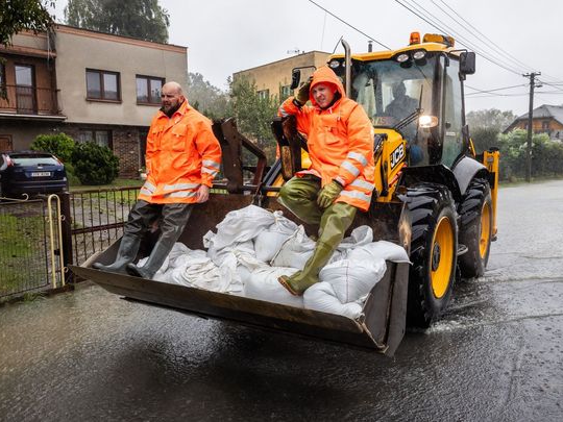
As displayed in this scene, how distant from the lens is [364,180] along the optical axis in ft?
12.9

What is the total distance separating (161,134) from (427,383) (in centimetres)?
292

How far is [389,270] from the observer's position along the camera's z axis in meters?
3.63

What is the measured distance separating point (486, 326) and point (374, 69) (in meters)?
2.81

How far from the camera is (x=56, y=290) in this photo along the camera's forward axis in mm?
6197

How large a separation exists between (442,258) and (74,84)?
75.3ft

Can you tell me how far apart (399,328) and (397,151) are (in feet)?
6.31

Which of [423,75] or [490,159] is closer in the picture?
[423,75]

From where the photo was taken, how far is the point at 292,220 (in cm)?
472

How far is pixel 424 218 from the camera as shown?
4.43 meters

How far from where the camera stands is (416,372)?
3966 mm

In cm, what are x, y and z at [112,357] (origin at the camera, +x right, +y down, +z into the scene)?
(-132, 115, 433)

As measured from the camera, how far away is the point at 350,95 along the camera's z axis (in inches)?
227

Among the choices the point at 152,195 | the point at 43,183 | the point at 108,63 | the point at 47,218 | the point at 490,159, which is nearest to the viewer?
the point at 152,195

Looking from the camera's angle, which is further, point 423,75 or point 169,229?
point 423,75

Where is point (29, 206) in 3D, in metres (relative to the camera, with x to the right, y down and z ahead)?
(-2.79, -0.05, 6.20)

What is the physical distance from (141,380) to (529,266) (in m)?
5.53

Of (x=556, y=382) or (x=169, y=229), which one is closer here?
(x=556, y=382)

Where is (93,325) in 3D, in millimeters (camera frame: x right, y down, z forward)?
(-1728, 1054, 5121)

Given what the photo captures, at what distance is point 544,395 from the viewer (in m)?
3.53

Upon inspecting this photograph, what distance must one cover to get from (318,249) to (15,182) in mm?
12843

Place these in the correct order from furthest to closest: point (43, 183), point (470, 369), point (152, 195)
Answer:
point (43, 183), point (152, 195), point (470, 369)

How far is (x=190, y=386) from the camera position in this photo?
3.80 m
